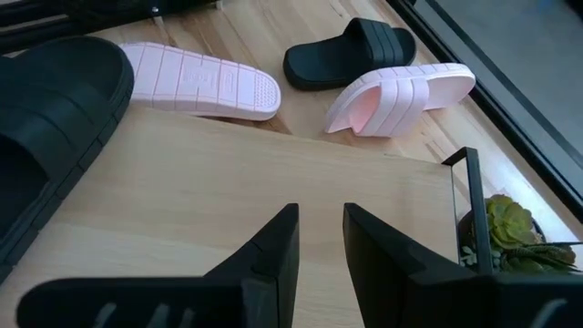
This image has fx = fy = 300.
I'm curious, is the sole-up pink slide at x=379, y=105 narrower than 6.7 cm? (yes/no)
Answer: No
To get to the sole-up pink slide, which way along the depth axis does the black frame bar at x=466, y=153 move, closer to the camera or farther from it?
Answer: Farther
